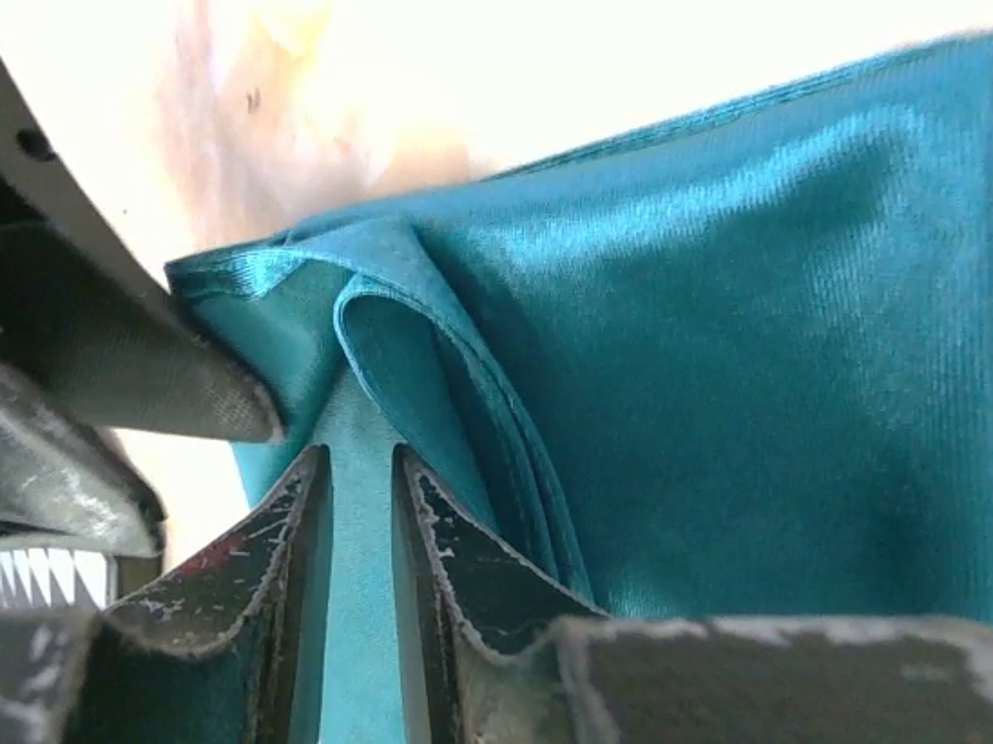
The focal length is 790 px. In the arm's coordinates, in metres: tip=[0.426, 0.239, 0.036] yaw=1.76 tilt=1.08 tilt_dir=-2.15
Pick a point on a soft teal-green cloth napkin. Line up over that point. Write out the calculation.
Soft teal-green cloth napkin: at (720, 337)
Going straight down, the gripper lands at: (362, 459)
Error right in the image ≈ 0.062 m
Error up in the image ≈ 0.032 m
Image right, in the arm's axes = (cos(yaw), sin(yaw)) = (cos(1.76), sin(1.76)) = (-0.188, 0.982)
Image up, in the arm's axes = (-sin(yaw), cos(yaw)) = (-0.982, -0.188)
Move = error right * image right + error up * image up = 0.062 * (-0.188, 0.982) + 0.032 * (-0.982, -0.188) = (-0.043, 0.055) m
Target = tip + move = (0.426, 0.239) + (-0.043, 0.055) = (0.383, 0.294) m
Distance to move = sqrt((-0.043)^2 + 0.055^2) = 0.070 m
Lined up before moving (within 0.02 m)? 0.070 >= 0.02, so no
